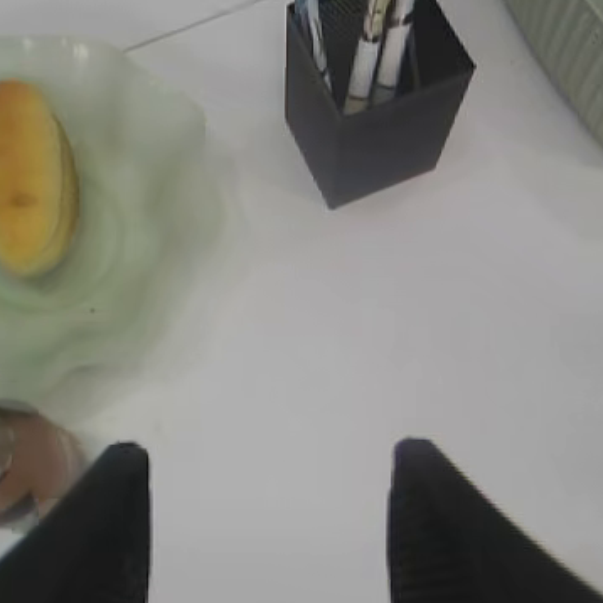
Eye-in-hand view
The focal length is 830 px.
the pen holder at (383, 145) forward offset from the jaw tips along the gripper's pointing direction: 33.8 centimetres.
left/right shift for the pen holder: 6.3 centimetres to the right.
